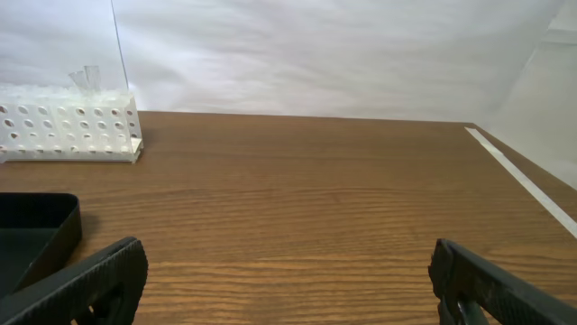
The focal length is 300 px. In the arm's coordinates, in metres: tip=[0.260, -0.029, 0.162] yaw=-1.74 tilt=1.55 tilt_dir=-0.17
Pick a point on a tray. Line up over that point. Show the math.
Tray: pixel (38, 225)
Going straight down, the gripper lands: below the image
Error right in the image ≈ -0.255 m
Error up in the image ≈ 0.162 m
Image right, in the arm's axes = (cos(yaw), sin(yaw)) = (cos(-1.74), sin(-1.74)) = (-0.168, -0.986)
Image up, in the arm's axes = (-sin(yaw), cos(yaw)) = (0.986, -0.168)
Move = error right × image right + error up × image up = -0.255 × (-0.168, -0.986) + 0.162 × (0.986, -0.168) = (0.203, 0.224) m
New position = tip + move = (0.260, -0.029) + (0.203, 0.224) = (0.463, 0.195) m
Length of the move = √(0.203² + 0.224²) = 0.302 m
Lined up before moving (within 0.02 m)? 0.302 ≥ 0.02, so no
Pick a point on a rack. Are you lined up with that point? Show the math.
Rack: pixel (68, 133)
Going straight down, the gripper lands: below the image
Error right in the image ≈ -0.299 m
Error up in the image ≈ 0.298 m
Image right, in the arm's axes = (cos(yaw), sin(yaw)) = (cos(-1.74), sin(-1.74)) = (-0.168, -0.986)
Image up, in the arm's axes = (-sin(yaw), cos(yaw)) = (0.986, -0.168)
Move = error right × image right + error up × image up = -0.299 × (-0.168, -0.986) + 0.298 × (0.986, -0.168) = (0.344, 0.245) m
New position = tip + move = (0.260, -0.029) + (0.344, 0.245) = (0.604, 0.216) m
Length of the move = √(0.344² + 0.245²) = 0.422 m
Lined up (within 0.02 m)? 0.422 ≥ 0.02, so no
